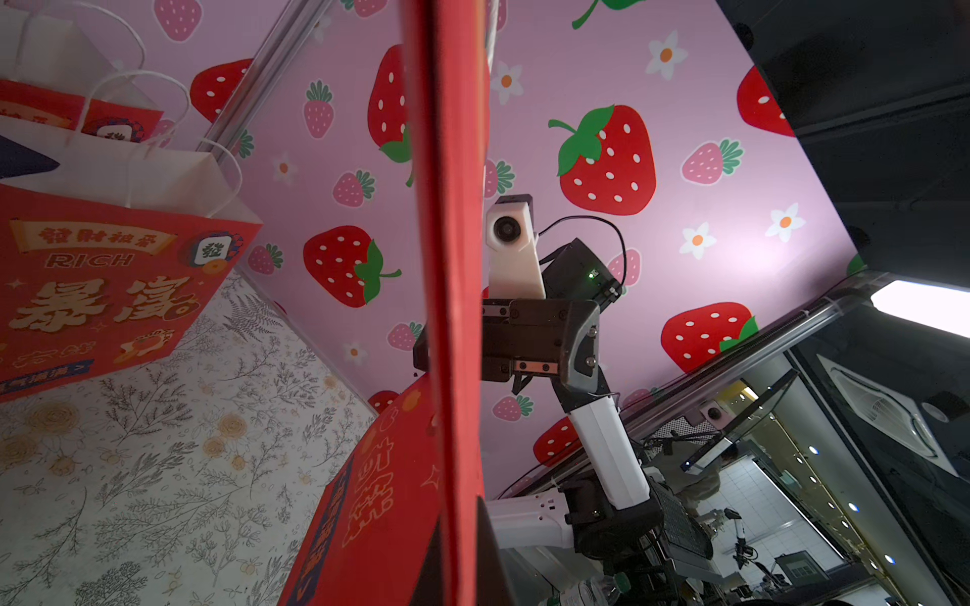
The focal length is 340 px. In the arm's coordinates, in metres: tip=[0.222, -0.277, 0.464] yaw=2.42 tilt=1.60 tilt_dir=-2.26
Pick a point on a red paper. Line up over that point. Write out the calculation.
Red paper: at (112, 276)
Going straight down, the gripper lands at: (406, 556)
Offset right in the picture ≈ -0.239 m
Offset up in the picture ≈ 0.251 m
Picture right, in the arm's axes = (cos(yaw), sin(yaw)) = (cos(2.42), sin(2.42)) = (-0.751, 0.661)
Picture up, in the arm's axes = (-sin(yaw), cos(yaw)) = (-0.661, -0.751)
Move = offset right × picture right + offset up × picture up = -0.239 × (-0.751, 0.661) + 0.251 × (-0.661, -0.751) = (0.014, -0.346) m
Target = tip + move = (0.222, -0.277) + (0.014, -0.346) = (0.236, -0.623) m
Distance to move = √(0.014² + (-0.346)²) = 0.346 m
Lined up to begin with (within 0.02 m)? 0.346 ≥ 0.02, so no
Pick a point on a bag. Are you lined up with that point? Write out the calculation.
Bag: at (129, 228)
Going straight down, the gripper lands at: (406, 556)
Offset right in the picture ≈ -0.240 m
Offset up in the picture ≈ 0.242 m
Picture right, in the arm's axes = (cos(yaw), sin(yaw)) = (cos(2.42), sin(2.42)) = (-0.751, 0.661)
Picture up, in the arm's axes = (-sin(yaw), cos(yaw)) = (-0.661, -0.751)
Move = offset right × picture right + offset up × picture up = -0.240 × (-0.751, 0.661) + 0.242 × (-0.661, -0.751) = (0.020, -0.340) m
Target = tip + move = (0.222, -0.277) + (0.020, -0.340) = (0.242, -0.617) m
Distance to move = √(0.020² + (-0.340)²) = 0.341 m
Lined up (within 0.02 m)? 0.341 ≥ 0.02, so no
